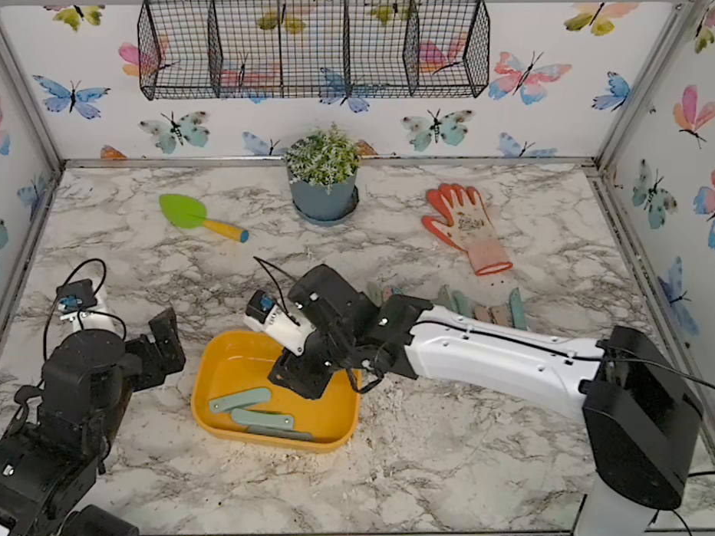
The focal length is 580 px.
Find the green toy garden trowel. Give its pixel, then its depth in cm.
(181, 209), 115.8 cm
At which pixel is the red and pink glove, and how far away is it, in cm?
(472, 230), 110.3 cm
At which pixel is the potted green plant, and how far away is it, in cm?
(325, 163), 101.4 cm
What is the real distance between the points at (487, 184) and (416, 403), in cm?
51.6
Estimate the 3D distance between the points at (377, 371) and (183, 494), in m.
0.393
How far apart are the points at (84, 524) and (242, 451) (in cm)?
25.3
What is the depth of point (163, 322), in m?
0.652
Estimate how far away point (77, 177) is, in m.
1.212
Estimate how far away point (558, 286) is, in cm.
104.1
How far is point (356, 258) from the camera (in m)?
1.089
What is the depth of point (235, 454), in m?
0.857
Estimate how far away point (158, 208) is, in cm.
115.4
